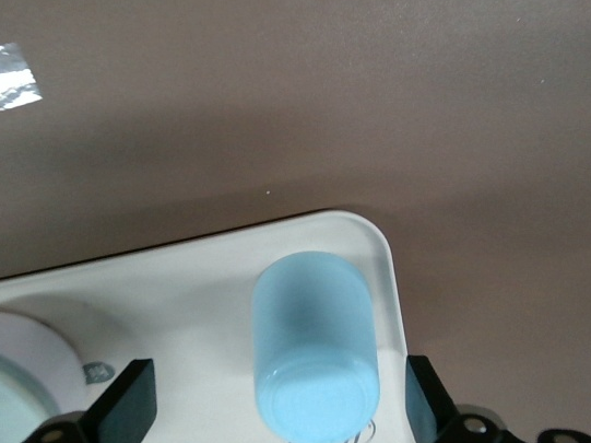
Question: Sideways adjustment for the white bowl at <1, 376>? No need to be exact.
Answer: left: 0.15 meters

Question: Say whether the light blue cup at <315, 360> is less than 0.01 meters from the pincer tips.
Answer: no

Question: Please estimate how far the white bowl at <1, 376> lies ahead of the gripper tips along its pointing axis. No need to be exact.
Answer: approximately 0.05 meters

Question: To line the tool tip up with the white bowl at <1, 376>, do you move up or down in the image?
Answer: down

